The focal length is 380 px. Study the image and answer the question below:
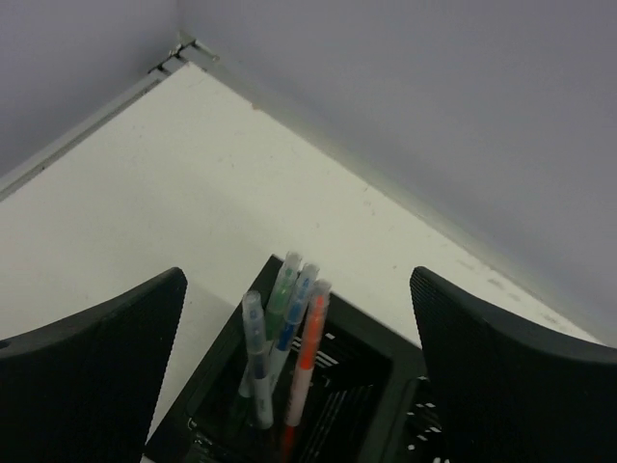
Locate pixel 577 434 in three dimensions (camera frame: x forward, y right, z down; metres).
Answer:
(0.062, 0.044, 0.033)

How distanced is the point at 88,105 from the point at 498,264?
1.575 feet

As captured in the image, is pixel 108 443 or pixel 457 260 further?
pixel 457 260

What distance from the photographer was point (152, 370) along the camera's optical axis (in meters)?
0.121

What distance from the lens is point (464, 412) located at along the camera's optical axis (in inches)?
3.99

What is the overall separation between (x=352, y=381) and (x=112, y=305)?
0.488ft

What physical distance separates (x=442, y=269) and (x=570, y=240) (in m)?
0.141

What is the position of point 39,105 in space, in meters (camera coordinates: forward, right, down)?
(0.338, -0.251, -0.117)

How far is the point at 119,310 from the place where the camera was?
0.102 m

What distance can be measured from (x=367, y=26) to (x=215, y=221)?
22.5cm

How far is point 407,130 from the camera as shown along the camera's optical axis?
39.9cm

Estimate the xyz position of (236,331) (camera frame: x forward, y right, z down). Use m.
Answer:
(0.178, -0.037, 0.046)

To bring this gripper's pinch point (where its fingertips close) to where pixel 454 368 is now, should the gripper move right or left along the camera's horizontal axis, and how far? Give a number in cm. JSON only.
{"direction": "right", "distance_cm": 4.9}

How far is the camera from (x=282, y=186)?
38.3 cm

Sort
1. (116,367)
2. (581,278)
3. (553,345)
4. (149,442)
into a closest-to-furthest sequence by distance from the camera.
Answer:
(553,345) → (116,367) → (149,442) → (581,278)

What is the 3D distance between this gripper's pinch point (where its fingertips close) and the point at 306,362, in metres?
0.064

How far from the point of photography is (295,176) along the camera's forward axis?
39.4 centimetres

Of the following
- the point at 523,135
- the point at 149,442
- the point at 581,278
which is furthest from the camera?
the point at 581,278

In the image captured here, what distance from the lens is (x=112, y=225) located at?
0.314 metres

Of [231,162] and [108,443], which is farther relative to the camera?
[231,162]

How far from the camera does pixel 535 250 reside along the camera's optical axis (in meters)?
0.427

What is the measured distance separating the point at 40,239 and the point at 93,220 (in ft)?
0.128

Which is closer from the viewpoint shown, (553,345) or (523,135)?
(553,345)

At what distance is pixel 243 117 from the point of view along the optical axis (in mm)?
409

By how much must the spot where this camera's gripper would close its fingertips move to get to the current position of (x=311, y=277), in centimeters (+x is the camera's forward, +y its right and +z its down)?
(3.4, 0.7, -0.4)

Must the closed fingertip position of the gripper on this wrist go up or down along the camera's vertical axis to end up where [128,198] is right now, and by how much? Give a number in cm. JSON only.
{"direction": "up", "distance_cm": 5.6}

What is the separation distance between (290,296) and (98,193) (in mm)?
232
